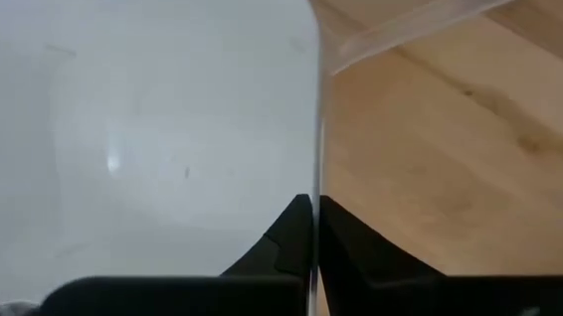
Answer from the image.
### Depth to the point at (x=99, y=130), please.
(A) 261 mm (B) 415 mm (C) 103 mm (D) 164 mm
A

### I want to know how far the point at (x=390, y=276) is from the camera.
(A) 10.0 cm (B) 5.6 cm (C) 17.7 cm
B

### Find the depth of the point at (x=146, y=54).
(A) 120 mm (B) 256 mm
B

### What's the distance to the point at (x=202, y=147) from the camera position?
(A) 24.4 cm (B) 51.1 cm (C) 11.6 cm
A

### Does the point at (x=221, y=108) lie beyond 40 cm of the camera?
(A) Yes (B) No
B

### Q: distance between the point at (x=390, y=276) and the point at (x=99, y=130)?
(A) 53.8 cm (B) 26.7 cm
B

